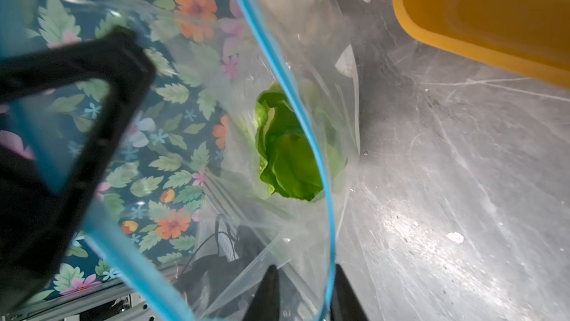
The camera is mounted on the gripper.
Straight-line range from the fingertips to the yellow tray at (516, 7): 9.7 in.
